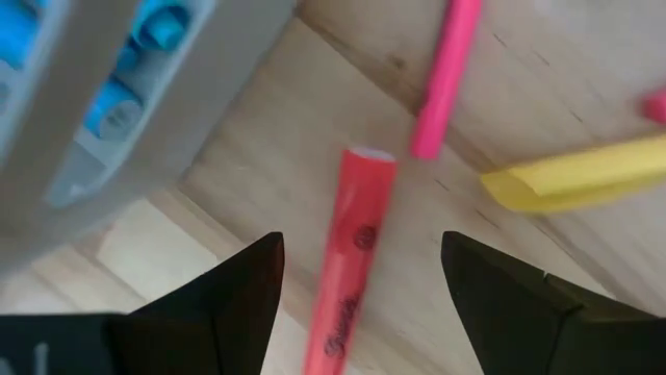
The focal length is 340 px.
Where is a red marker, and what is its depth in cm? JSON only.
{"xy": [368, 165], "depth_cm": 10.1}
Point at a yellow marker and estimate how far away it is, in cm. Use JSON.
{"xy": [588, 177], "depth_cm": 10.0}
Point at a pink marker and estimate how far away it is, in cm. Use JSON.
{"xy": [450, 50], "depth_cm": 9.9}
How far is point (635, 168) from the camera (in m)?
0.097
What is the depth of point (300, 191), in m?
0.125
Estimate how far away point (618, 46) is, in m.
0.098
